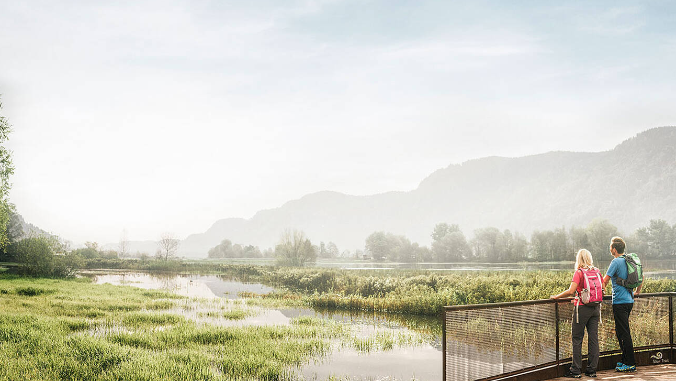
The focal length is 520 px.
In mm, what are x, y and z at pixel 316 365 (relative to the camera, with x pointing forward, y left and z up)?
(13463, 519, -4527)

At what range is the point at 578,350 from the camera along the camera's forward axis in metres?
8.15

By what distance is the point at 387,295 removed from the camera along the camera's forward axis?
29873 mm

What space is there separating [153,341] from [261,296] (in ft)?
66.3

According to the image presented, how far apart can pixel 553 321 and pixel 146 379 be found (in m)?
7.97

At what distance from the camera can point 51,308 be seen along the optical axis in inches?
880

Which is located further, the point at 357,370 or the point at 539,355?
the point at 357,370

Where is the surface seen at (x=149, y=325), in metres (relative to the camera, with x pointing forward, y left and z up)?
(19.34, 6.79, -4.89)

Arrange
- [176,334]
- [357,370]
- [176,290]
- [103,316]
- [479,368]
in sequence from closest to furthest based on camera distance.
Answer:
[479,368] < [357,370] < [176,334] < [103,316] < [176,290]

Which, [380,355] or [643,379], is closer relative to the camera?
[643,379]

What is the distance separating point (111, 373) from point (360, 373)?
5.48 meters

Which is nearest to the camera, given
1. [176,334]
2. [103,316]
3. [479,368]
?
[479,368]

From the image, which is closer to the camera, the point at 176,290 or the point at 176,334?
the point at 176,334

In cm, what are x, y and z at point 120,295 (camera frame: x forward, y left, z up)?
(3067, 1236, -602)

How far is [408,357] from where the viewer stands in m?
14.6

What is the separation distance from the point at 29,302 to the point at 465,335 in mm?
22966

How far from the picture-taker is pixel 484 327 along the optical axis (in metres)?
7.29

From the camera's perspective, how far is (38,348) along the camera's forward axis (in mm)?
13707

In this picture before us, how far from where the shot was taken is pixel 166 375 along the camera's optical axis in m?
11.2

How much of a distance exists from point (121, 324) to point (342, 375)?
10813 mm

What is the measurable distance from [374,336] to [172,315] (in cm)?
893

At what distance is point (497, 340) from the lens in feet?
24.2

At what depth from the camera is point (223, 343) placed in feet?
52.7
